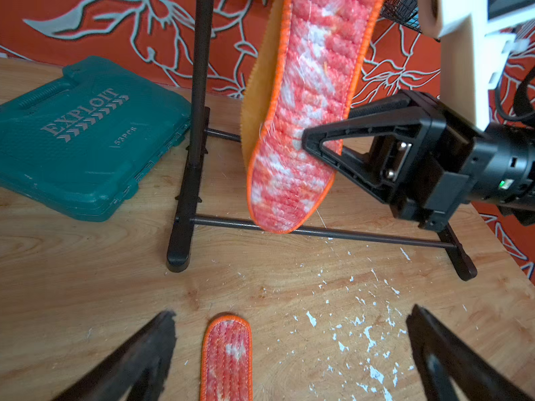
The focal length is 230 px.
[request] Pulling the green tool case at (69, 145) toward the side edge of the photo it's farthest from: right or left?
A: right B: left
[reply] A: right
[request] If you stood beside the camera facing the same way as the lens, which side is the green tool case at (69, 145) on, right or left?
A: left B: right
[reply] A: left
